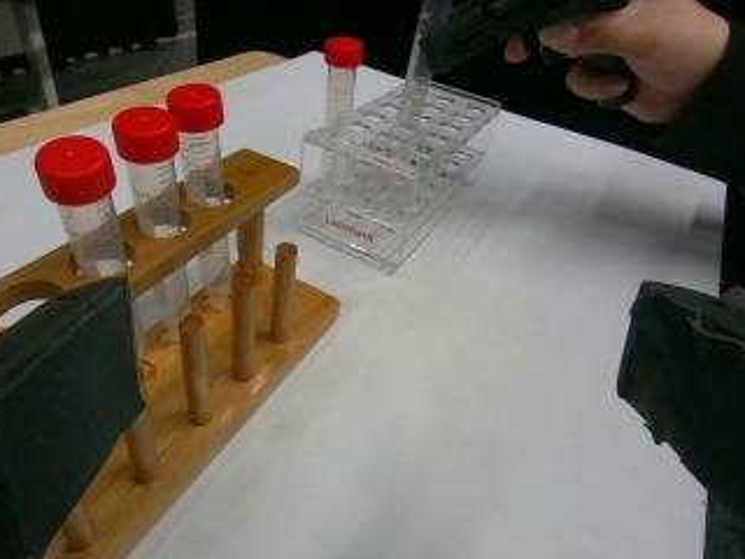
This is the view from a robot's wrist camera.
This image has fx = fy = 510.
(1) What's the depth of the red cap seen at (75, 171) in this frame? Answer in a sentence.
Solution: It's about 14.2 cm away.
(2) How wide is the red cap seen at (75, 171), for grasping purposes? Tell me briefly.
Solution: 2.0 cm
